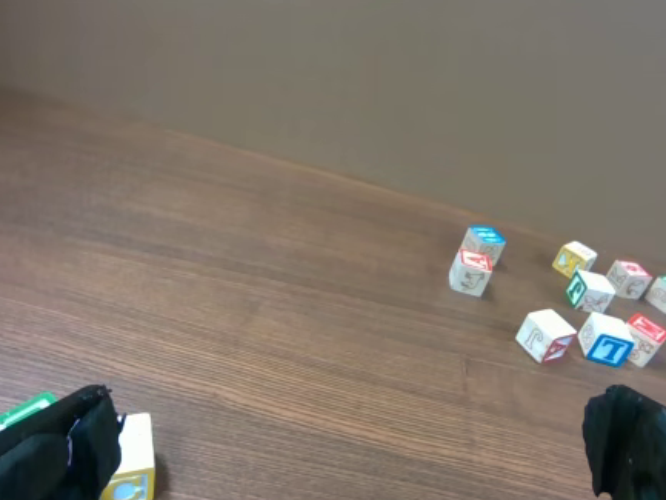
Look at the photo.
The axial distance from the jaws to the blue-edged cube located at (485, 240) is 14.7 inches.
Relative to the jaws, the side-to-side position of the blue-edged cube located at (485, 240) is 4.9 inches to the right.
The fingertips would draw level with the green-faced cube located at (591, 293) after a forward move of 13.1 inches.
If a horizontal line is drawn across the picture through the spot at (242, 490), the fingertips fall above it.
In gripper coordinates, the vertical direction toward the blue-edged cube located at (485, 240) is down.
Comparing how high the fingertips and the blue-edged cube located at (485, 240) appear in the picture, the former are lower.
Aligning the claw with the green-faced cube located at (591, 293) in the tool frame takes 8.7 inches to the right and 7.3 inches down.
